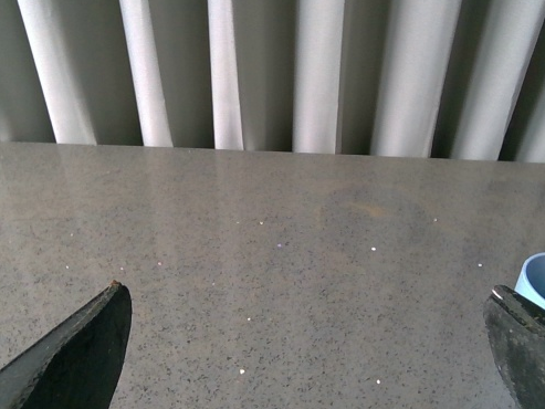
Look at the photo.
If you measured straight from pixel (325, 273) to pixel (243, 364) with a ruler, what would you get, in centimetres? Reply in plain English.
Approximately 14.4cm.

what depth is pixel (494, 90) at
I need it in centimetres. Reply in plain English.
I'd say 64.7cm.

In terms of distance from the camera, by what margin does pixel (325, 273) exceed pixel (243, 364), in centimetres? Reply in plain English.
By about 10.3cm.

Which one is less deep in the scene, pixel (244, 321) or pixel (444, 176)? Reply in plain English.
Pixel (244, 321) is closer to the camera.

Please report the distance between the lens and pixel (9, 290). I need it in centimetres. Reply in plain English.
Approximately 44.0cm.

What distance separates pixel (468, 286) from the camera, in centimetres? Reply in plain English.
Its depth is about 46.0cm.

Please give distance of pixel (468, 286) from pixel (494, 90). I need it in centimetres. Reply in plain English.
About 33.7cm.

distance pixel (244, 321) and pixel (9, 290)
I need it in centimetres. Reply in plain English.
I get 24.4cm.

